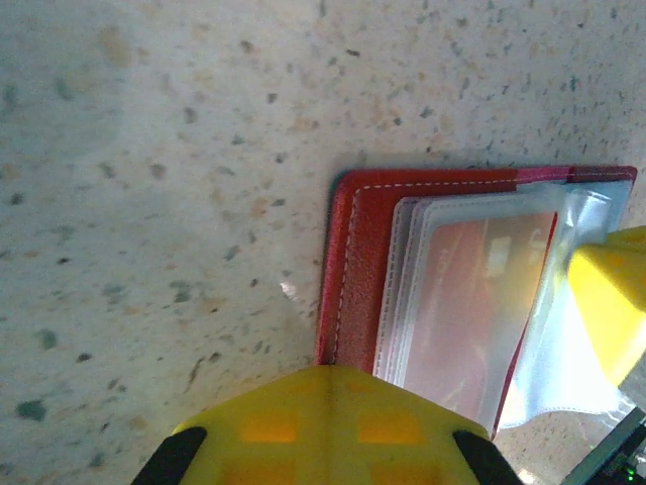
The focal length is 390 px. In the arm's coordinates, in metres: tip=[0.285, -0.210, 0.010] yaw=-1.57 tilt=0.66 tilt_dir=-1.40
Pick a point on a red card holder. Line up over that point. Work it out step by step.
Red card holder: at (366, 194)
Where the gripper would land: (320, 379)
Offset right in the picture ≈ 0.008 m
Offset up in the picture ≈ 0.046 m
Picture right, in the arm's axes = (cos(yaw), sin(yaw)) = (cos(-1.57), sin(-1.57)) = (0.001, -1.000)
Picture up, in the arm's axes = (-sin(yaw), cos(yaw)) = (1.000, 0.001)
Move = offset right * picture right + offset up * picture up = 0.008 * (0.001, -1.000) + 0.046 * (1.000, 0.001) = (0.046, -0.008) m
Target = tip + move = (0.285, -0.210) + (0.046, -0.008) = (0.331, -0.218) m
Distance to move = sqrt(0.046^2 + (-0.008)^2) = 0.047 m
Already lined up (within 0.02 m)? 0.047 >= 0.02, so no
